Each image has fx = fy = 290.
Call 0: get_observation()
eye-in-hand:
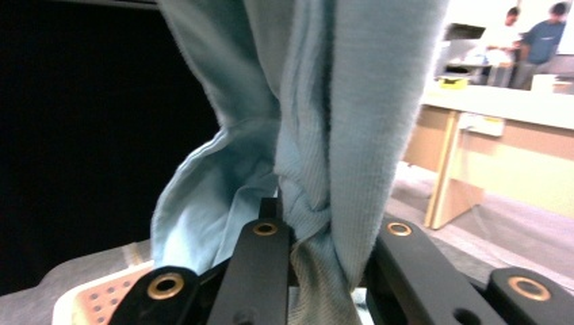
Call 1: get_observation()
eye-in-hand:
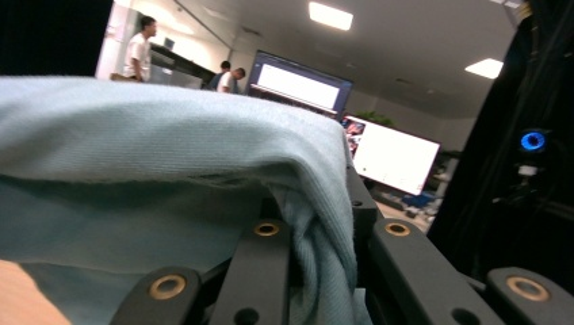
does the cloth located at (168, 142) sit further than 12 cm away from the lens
No
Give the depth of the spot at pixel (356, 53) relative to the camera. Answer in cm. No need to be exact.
Approx. 533 cm
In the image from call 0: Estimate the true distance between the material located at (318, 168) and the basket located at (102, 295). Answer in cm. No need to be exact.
Approx. 44 cm
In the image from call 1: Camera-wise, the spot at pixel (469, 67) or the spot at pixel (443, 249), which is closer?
The spot at pixel (443, 249)
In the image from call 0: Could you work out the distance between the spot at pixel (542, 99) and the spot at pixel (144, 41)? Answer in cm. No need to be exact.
Approx. 165 cm
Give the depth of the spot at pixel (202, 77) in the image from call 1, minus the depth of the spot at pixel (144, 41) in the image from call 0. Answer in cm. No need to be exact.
498 cm
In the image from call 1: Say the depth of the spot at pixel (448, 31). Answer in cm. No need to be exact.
Approx. 391 cm
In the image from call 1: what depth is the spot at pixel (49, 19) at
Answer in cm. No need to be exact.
Approx. 102 cm
